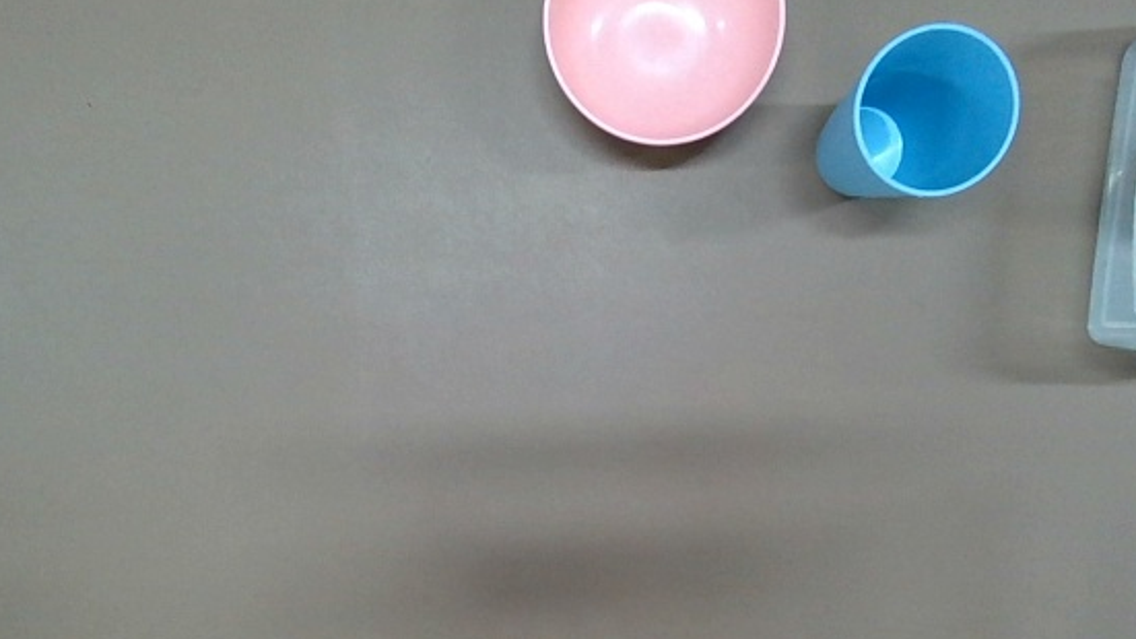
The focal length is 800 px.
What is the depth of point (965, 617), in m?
0.554
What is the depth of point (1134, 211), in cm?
47.8
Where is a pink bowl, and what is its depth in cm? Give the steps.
Location: (664, 34)
Edges: (545, 43), (780, 43)
Apparent size = 780 − 545 = 235 px
Physical size ≈ 13.3 cm
Distance = focal length × physical size ÷ apparent size = 800 × 13.3 ÷ 235 = 45.3 cm
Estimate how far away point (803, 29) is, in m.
0.492
